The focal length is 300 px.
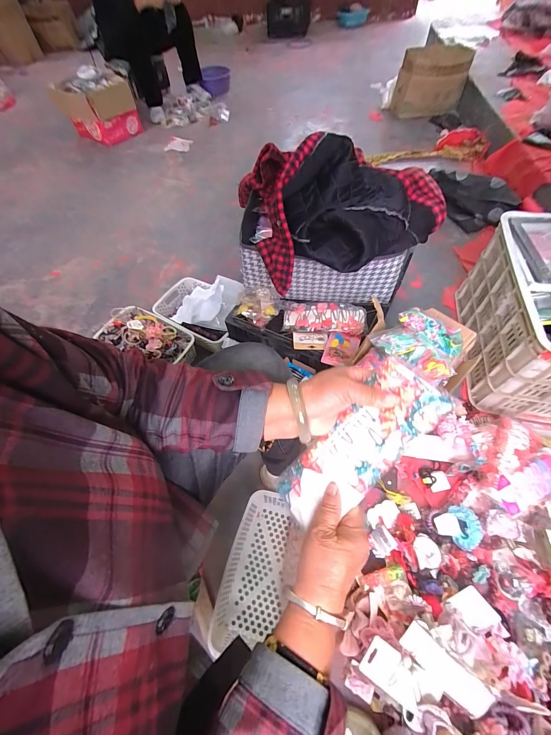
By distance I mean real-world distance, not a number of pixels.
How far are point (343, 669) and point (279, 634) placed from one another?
1.729ft

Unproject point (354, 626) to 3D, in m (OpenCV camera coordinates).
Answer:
(0.161, 0.529, 0.608)

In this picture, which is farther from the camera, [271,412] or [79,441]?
[271,412]

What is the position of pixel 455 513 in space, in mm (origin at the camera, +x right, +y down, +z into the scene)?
(416, 339, 689)

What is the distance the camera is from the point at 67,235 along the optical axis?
153.0 cm

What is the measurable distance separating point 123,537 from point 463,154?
6.902ft

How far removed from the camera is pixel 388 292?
787 millimetres

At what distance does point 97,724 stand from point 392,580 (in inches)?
25.64

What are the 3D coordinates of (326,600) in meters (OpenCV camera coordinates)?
(0.046, 0.209, 0.268)

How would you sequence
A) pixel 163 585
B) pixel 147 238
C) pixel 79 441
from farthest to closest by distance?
1. pixel 147 238
2. pixel 163 585
3. pixel 79 441

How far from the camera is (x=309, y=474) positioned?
0.34 meters

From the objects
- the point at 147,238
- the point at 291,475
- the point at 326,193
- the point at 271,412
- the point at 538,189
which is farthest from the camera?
the point at 147,238

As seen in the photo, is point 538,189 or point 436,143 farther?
point 436,143

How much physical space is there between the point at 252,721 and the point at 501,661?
635 mm

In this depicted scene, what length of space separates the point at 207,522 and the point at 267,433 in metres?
0.17

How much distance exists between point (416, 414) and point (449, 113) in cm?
226.3

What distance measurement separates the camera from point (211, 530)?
41.1 cm

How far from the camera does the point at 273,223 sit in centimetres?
65.0

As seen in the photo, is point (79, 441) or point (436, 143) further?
point (436, 143)

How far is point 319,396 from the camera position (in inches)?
12.77

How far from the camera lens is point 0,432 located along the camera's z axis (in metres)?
0.18

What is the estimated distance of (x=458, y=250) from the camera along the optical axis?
1221 millimetres

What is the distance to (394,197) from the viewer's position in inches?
26.60
